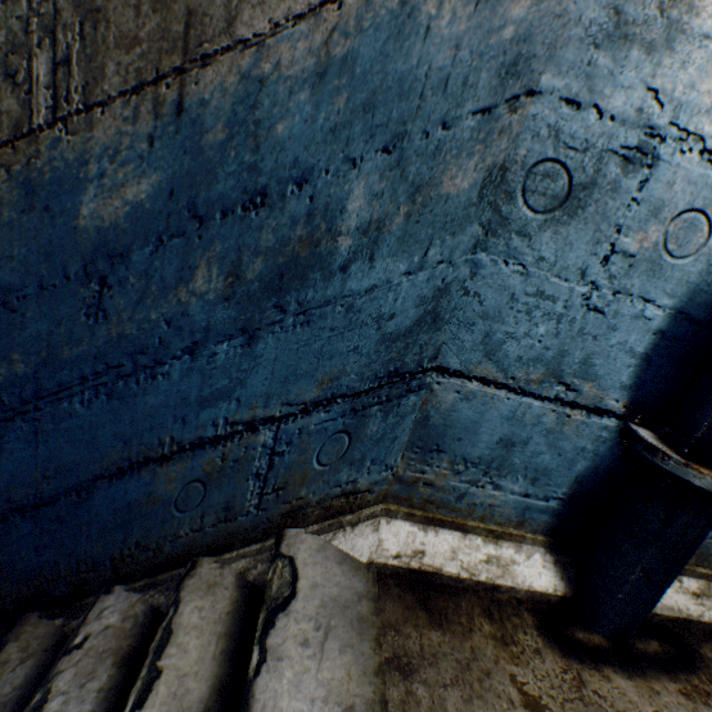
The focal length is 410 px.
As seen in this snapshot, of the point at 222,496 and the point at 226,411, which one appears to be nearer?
the point at 226,411

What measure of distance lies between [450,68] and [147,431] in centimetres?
113

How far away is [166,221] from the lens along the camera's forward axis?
946mm

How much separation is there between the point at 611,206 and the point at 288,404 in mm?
920

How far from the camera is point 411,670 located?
93 cm

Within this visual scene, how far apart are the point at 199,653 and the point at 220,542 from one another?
303mm

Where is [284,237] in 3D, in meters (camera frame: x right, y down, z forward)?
(-0.16, -0.27, 0.96)

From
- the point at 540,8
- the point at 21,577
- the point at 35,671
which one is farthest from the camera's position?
the point at 21,577

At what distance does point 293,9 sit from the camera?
0.83 meters

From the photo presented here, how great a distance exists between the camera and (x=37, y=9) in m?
0.82

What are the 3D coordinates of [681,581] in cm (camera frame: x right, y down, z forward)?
(109, 76, 133)

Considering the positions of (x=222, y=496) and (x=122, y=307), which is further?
(x=222, y=496)

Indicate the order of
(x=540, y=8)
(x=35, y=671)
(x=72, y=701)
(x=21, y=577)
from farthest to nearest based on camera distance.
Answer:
(x=21, y=577)
(x=35, y=671)
(x=72, y=701)
(x=540, y=8)

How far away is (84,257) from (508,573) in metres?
1.44

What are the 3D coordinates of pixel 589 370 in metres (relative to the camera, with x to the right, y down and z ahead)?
(0.63, 0.04, 1.10)

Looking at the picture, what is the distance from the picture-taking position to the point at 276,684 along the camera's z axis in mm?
816

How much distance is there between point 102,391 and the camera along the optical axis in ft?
3.52

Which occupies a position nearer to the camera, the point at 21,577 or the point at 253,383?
the point at 253,383

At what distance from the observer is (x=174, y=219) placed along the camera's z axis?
94 cm

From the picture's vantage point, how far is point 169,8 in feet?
2.70

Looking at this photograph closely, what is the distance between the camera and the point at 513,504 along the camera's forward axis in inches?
48.7

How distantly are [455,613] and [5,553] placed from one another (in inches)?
53.1

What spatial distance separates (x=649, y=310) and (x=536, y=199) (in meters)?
0.43
